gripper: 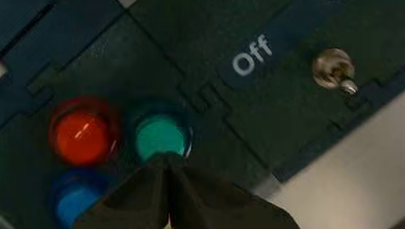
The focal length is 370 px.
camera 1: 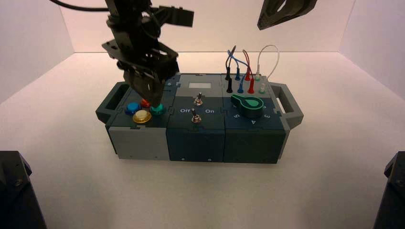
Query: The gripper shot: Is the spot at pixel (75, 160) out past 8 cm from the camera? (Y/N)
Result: Y
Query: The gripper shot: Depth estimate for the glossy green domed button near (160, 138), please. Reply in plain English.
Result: The glossy green domed button near (160, 138) sits about 15.7 cm away.
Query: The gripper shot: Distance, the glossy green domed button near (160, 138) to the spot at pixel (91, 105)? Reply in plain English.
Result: Best guess: 3.3 cm.
